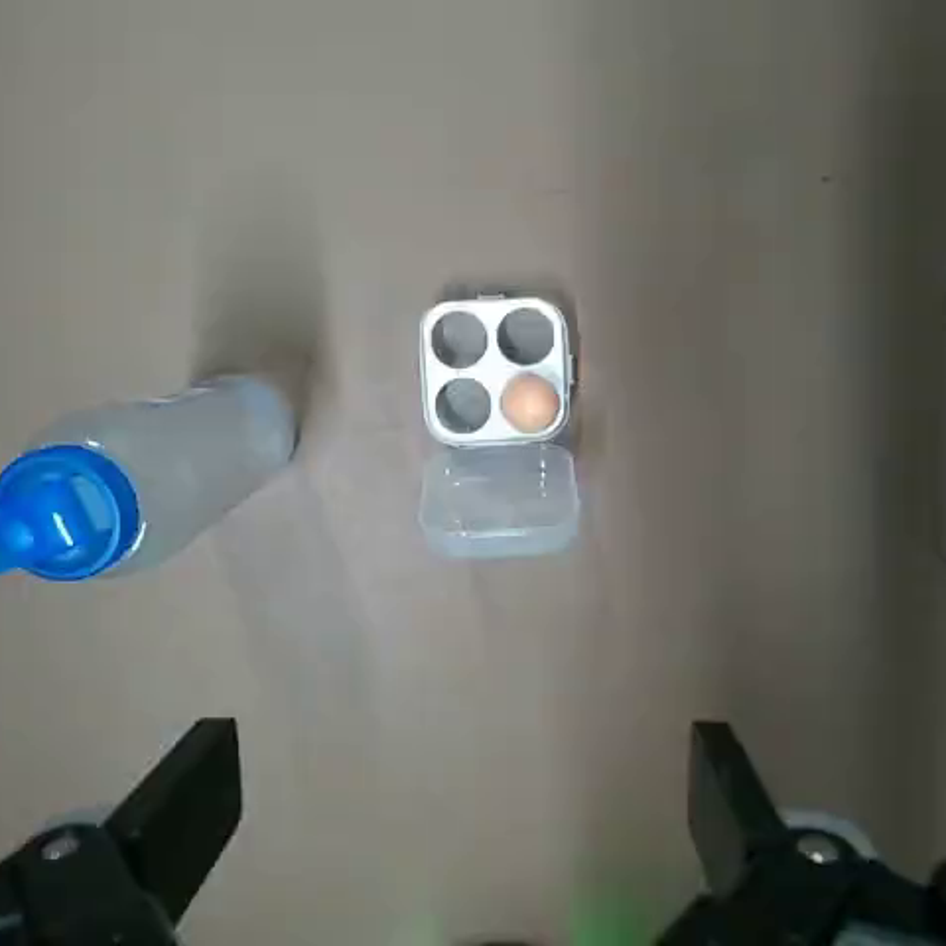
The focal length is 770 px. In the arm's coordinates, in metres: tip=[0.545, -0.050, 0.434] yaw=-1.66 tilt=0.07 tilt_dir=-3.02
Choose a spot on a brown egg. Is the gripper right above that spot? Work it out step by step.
Brown egg: pixel (531, 399)
Where the gripper would land: (499, 445)
Error right in the picture ≈ 0.022 m
Error up in the picture ≈ 0.035 m
Picture right, in the arm's axes = (cos(yaw), sin(yaw)) = (cos(-1.66), sin(-1.66)) = (-0.089, -0.996)
Picture up, in the arm's axes = (-sin(yaw), cos(yaw)) = (0.996, -0.089)
Move = error right × picture right + error up × picture up = 0.022 × (-0.089, -0.996) + 0.035 × (0.996, -0.089) = (0.033, -0.025) m
Goal = tip + move = (0.545, -0.050) + (0.033, -0.025) = (0.578, -0.075) m
Distance to move = √(0.033² + (-0.025)²) = 0.041 m
Lined up (within 0.02 m)? 0.041 ≥ 0.02, so no
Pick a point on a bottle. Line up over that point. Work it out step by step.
Bottle: pixel (119, 483)
Where the gripper would land: (499, 445)
Error right in the picture ≈ -0.175 m
Error up in the picture ≈ 0.011 m, ignoring height (the point only appears below the landing spot because of the viewpoint)
Picture right, in the arm's axes = (cos(yaw), sin(yaw)) = (cos(-1.66), sin(-1.66)) = (-0.089, -0.996)
Picture up, in the arm's axes = (-sin(yaw), cos(yaw)) = (0.996, -0.089)
Move = error right × picture right + error up × picture up = -0.175 × (-0.089, -0.996) + 0.011 × (0.996, -0.089) = (0.027, 0.173) m
Goal = tip + move = (0.545, -0.050) + (0.027, 0.173) = (0.572, 0.123) m
Distance to move = √(0.027² + 0.173²) = 0.175 m
Lined up to begin with (within 0.02 m)? 0.175 ≥ 0.02, so no
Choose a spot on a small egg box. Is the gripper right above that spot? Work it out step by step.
Small egg box: pixel (477, 343)
Where the gripper would land: (499, 445)
Error right in the picture ≈ -0.015 m
Error up in the picture ≈ 0.072 m
Picture right, in the arm's axes = (cos(yaw), sin(yaw)) = (cos(-1.66), sin(-1.66)) = (-0.089, -0.996)
Picture up, in the arm's axes = (-sin(yaw), cos(yaw)) = (0.996, -0.089)
Move = error right × picture right + error up × picture up = -0.015 × (-0.089, -0.996) + 0.072 × (0.996, -0.089) = (0.073, 0.009) m
Goal = tip + move = (0.545, -0.050) + (0.073, 0.009) = (0.618, -0.041) m
Distance to move = √(0.073² + 0.009²) = 0.074 m
Lined up (within 0.02 m)? 0.074 ≥ 0.02, so no
